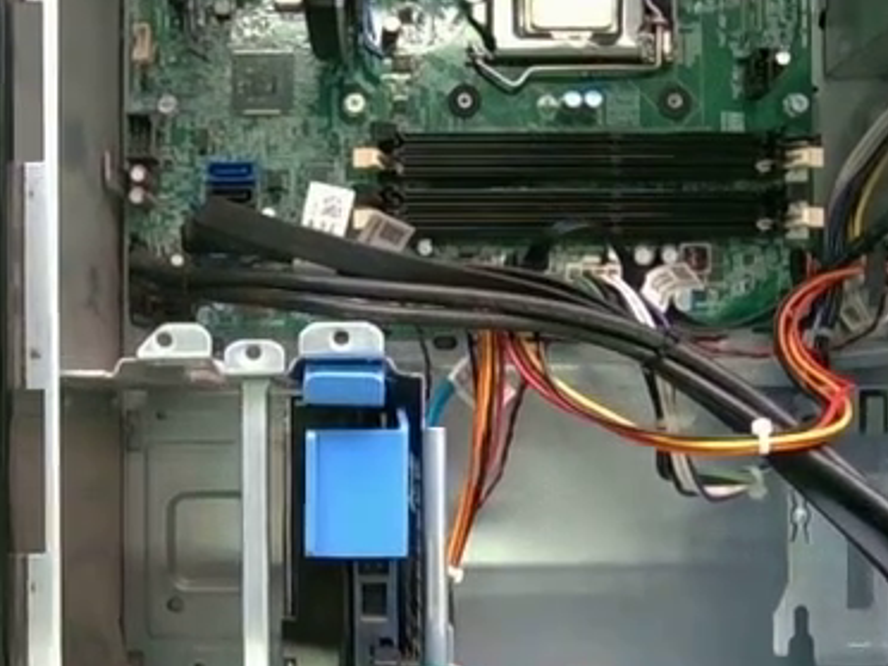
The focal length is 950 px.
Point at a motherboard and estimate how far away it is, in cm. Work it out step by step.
Location: (469, 37)
Edge pixels: (130, 69), (812, 69)
Apparent size = 812 - 130 = 682 px
Physical size ≈ 24.5 cm
Depth = focal length * physical size / apparent size = 950 * 24.5 / 682 = 34.1 cm
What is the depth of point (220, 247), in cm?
31.2
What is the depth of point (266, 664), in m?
0.20
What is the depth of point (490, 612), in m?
0.35
